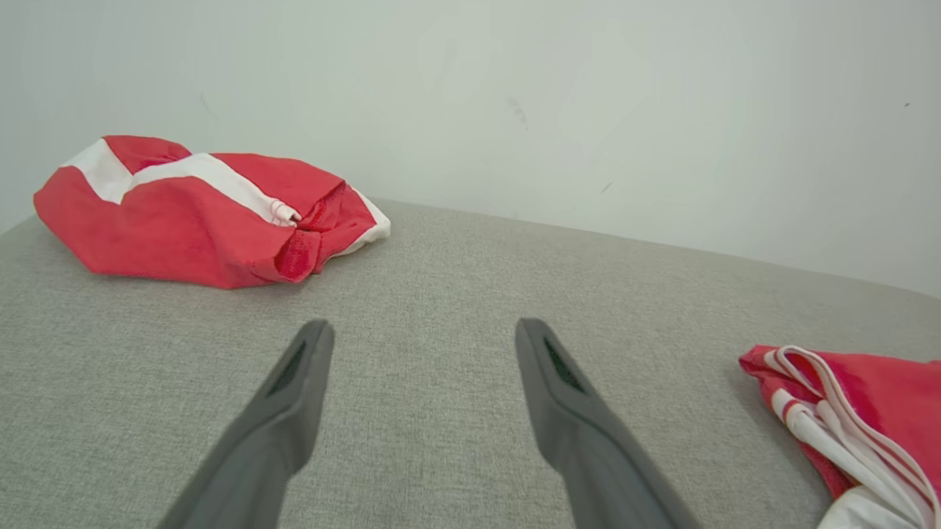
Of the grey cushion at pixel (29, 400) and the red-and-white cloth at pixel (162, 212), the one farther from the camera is the red-and-white cloth.
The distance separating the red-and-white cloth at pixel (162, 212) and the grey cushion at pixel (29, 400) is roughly 12.5 cm.
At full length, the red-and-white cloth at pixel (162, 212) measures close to 24.8 cm.
